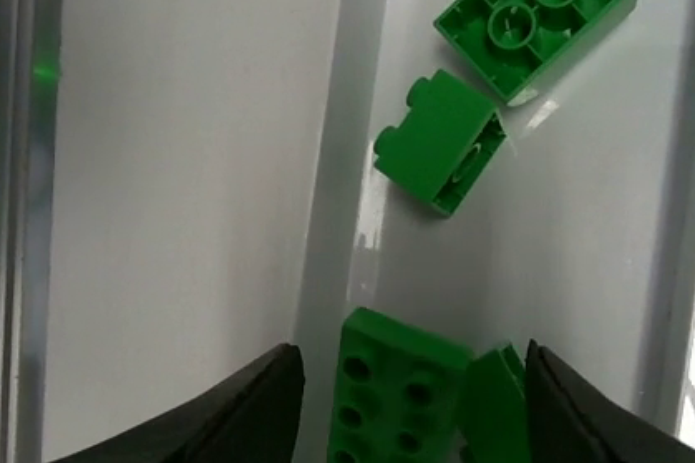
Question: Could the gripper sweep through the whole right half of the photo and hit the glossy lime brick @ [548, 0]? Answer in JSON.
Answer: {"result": "yes"}

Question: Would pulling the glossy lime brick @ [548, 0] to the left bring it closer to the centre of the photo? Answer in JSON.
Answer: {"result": "yes"}

